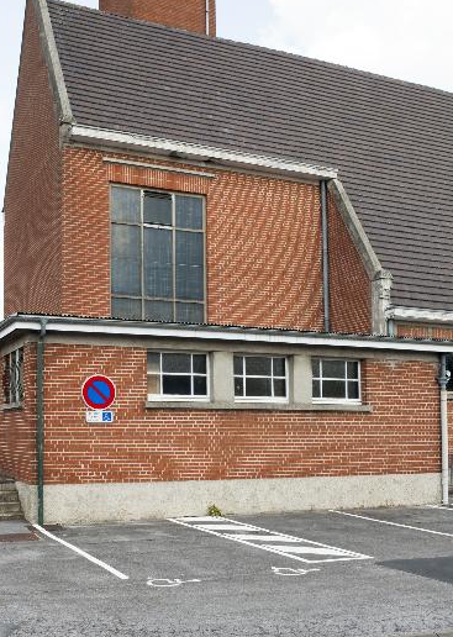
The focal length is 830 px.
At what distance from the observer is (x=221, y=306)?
21.7 metres

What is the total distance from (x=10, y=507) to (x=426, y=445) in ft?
29.8

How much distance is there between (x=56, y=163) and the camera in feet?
67.4

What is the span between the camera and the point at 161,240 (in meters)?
21.3

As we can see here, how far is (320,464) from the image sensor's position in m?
17.1

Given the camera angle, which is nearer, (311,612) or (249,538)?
(311,612)

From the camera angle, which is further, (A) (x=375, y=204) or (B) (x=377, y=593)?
(A) (x=375, y=204)

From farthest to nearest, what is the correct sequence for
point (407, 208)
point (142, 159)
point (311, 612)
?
1. point (407, 208)
2. point (142, 159)
3. point (311, 612)

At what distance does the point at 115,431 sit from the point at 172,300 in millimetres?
6738

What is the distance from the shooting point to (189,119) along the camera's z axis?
23.2 metres

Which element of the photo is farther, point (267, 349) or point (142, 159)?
point (142, 159)

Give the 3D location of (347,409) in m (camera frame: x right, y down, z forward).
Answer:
(2.55, 1.91, 17.57)

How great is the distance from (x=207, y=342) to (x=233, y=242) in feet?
21.2

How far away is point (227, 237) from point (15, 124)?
29.4 feet

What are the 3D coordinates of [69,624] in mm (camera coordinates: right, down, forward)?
(-1449, 2823, 7547)

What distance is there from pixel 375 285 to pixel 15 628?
1580 centimetres

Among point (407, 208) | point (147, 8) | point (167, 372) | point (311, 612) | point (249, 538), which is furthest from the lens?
point (147, 8)

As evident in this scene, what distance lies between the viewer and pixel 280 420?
55.4ft

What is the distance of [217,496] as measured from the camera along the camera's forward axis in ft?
52.4

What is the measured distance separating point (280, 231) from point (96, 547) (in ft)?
42.1

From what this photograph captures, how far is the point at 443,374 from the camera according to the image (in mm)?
18811

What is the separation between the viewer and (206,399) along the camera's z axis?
1631 centimetres

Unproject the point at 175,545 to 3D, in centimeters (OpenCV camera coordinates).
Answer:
(-74, 333, 1211)
